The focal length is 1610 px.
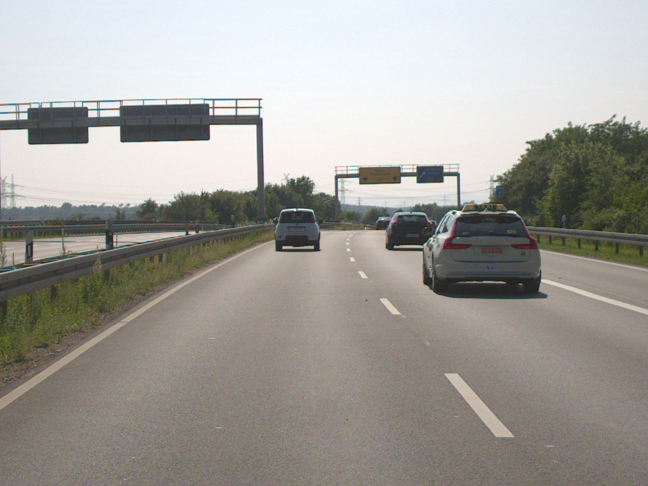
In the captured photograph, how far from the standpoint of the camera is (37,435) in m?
10.5

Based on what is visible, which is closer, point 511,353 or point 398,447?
point 398,447

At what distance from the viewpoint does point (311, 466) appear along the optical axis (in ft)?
30.8

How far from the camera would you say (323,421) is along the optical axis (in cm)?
1129

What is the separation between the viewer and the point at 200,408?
12.0m

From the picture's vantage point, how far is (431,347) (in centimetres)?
1707

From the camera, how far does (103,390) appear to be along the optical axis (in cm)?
1296

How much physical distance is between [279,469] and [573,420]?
120 inches

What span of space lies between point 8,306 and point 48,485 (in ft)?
33.6

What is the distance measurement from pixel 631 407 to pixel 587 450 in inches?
87.3

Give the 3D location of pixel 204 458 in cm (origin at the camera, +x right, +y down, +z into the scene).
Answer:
(-71, 128, 961)

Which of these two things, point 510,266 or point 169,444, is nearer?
point 169,444

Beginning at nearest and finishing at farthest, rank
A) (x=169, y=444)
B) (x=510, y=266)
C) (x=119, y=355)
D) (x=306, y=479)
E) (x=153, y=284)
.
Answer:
(x=306, y=479) → (x=169, y=444) → (x=119, y=355) → (x=510, y=266) → (x=153, y=284)

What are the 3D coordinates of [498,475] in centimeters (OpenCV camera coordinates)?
(98, 130, 909)

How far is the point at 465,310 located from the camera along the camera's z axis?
23.2 metres

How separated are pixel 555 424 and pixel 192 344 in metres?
6.86

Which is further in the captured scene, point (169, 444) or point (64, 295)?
point (64, 295)

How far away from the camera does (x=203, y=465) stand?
30.8 ft

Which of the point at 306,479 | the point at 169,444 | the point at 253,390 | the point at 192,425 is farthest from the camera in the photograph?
the point at 253,390

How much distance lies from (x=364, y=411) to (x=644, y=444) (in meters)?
2.36

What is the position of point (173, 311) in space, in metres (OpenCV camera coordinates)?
(-2.14, 0.97, 22.75)

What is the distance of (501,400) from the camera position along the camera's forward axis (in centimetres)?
1265

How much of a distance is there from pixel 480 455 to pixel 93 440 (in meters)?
2.50
